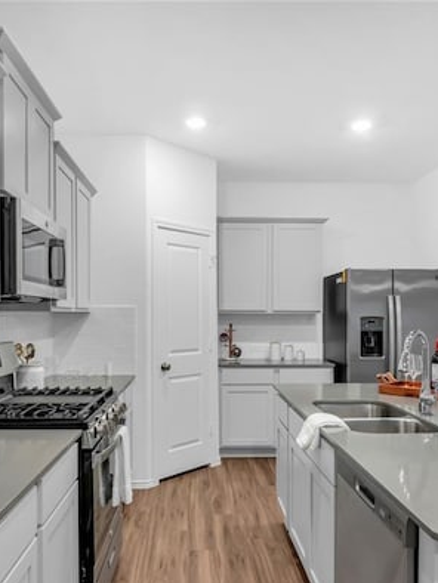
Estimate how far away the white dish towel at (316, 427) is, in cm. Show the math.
Endpoints: (297, 446), (344, 419)
Actual size: about 21.8 cm
Apparent size = sqrt((344 - 297)^2 + (446 - 419)^2) = 54 px
Focal length: about 460 px
Distance = focal length * actual size / apparent size = 460 * 21.8 / 54 = 185.7 cm
